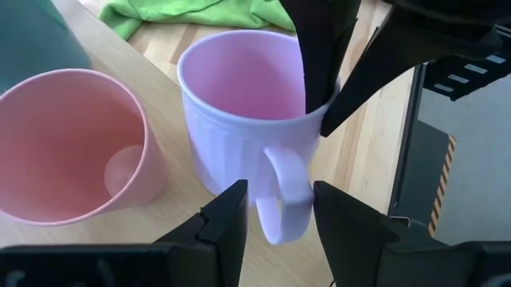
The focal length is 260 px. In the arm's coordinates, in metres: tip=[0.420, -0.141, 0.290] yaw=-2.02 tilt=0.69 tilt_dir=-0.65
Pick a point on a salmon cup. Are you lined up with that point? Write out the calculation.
Salmon cup: at (68, 143)
Where the gripper would land if lowered vertically: (281, 191)
Offset right in the picture ≈ -0.125 m
Offset up in the picture ≈ 0.038 m
Picture right, in the arm's axes = (cos(yaw), sin(yaw)) = (cos(-2.02), sin(-2.02)) = (-0.434, -0.901)
Picture up, in the arm's axes = (-sin(yaw), cos(yaw)) = (0.901, -0.434)
Move = offset right × picture right + offset up × picture up = -0.125 × (-0.434, -0.901) + 0.038 × (0.901, -0.434) = (0.088, 0.096) m
New position = tip + move = (0.420, -0.141) + (0.088, 0.096) = (0.508, -0.045) m
Distance to move = √(0.088² + 0.096²) = 0.130 m
Lined up (within 0.02 m)? 0.130 ≥ 0.02, so no
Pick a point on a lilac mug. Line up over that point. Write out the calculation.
Lilac mug: at (239, 119)
Where the gripper would land if lowered vertically: (281, 191)
Offset right in the picture ≈ -0.020 m
Offset up in the picture ≈ 0.026 m
Picture right, in the arm's axes = (cos(yaw), sin(yaw)) = (cos(-2.02), sin(-2.02)) = (-0.434, -0.901)
Picture up, in the arm's axes = (-sin(yaw), cos(yaw)) = (0.901, -0.434)
Move = offset right × picture right + offset up × picture up = -0.020 × (-0.434, -0.901) + 0.026 × (0.901, -0.434) = (0.032, 0.007) m
New position = tip + move = (0.420, -0.141) + (0.032, 0.007) = (0.452, -0.134) m
Distance to move = √(0.032² + 0.007²) = 0.033 m
Already lined up (within 0.02 m)? 0.033 ≥ 0.02, so no
